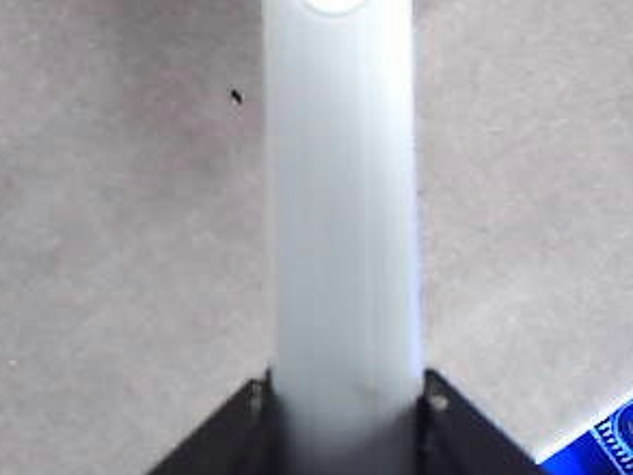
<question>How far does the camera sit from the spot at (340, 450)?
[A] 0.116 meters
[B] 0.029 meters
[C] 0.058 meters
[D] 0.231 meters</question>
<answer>A</answer>
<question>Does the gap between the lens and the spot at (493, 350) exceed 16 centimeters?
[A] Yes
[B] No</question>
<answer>A</answer>
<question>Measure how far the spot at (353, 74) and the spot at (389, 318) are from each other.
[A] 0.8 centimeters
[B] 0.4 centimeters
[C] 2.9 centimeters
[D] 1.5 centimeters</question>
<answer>C</answer>
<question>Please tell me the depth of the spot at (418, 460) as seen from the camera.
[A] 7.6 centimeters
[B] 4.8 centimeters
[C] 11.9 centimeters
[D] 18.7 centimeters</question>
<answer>C</answer>
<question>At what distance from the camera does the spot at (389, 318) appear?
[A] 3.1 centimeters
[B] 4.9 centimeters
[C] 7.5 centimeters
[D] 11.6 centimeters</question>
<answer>D</answer>
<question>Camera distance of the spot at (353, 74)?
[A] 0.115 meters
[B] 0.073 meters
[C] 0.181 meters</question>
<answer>A</answer>
